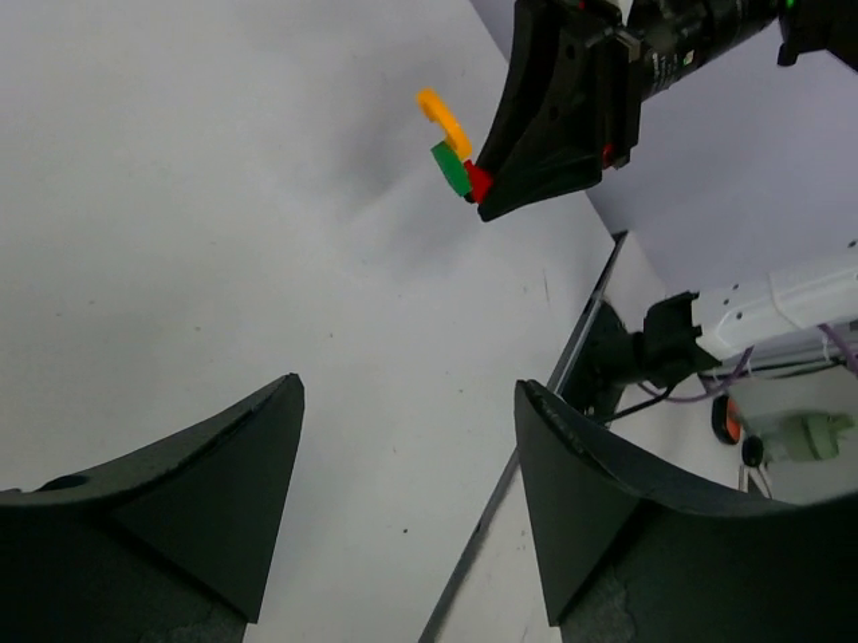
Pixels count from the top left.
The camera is 34.0 centimetres above the table.
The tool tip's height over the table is 22.7 centimetres.
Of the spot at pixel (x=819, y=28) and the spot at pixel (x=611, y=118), the spot at pixel (x=819, y=28) is higher.
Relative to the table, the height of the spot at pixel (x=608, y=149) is 22.4 centimetres.
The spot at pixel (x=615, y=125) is 23.4 centimetres above the table.
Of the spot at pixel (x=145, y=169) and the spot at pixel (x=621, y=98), the spot at pixel (x=621, y=98) is higher.
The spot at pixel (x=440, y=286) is 0.0 centimetres above the table.
